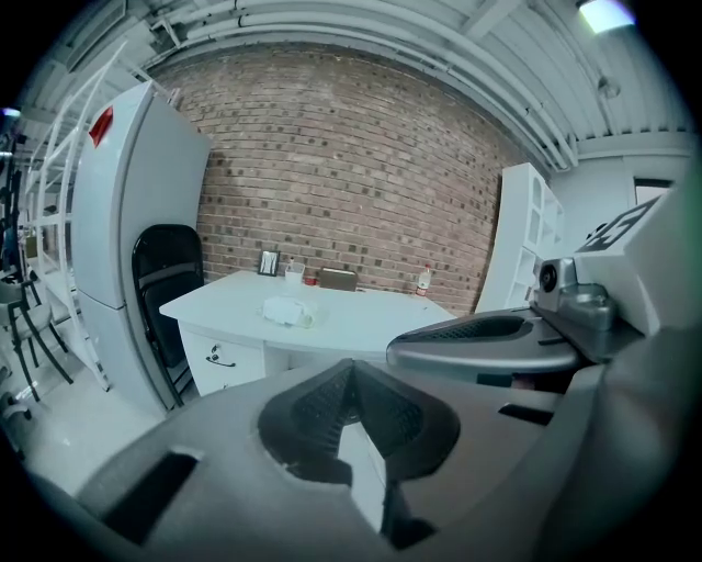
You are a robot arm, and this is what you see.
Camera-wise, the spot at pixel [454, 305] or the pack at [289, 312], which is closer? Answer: the pack at [289, 312]
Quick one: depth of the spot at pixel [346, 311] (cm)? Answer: 65.7 centimetres
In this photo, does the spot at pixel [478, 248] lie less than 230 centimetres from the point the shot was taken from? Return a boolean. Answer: true
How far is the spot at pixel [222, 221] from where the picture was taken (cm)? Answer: 82.4 centimetres
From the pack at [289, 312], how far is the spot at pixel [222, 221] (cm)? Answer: 84.2 centimetres
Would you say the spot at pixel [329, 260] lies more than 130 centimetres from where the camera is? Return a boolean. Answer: false
